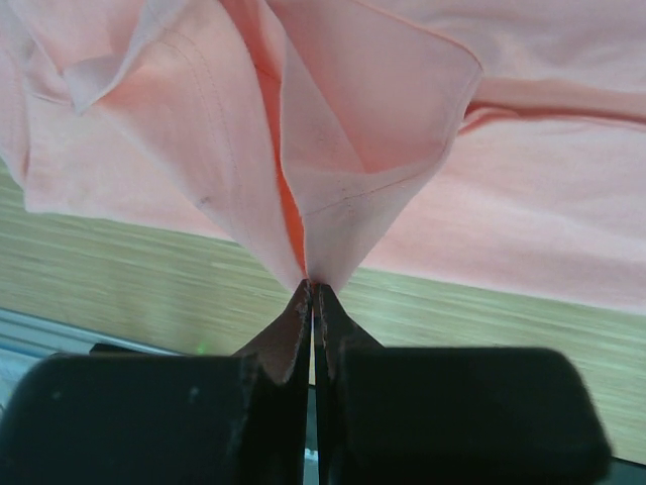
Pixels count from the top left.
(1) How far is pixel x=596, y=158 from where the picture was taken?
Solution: 183 mm
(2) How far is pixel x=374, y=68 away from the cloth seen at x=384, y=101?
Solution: 16 mm
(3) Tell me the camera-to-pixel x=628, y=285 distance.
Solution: 221 mm
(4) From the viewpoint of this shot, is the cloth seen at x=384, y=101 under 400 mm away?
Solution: yes
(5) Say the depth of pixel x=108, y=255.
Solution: 306 mm
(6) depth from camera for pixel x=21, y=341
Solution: 410 mm
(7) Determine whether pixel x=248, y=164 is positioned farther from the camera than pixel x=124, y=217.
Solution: no
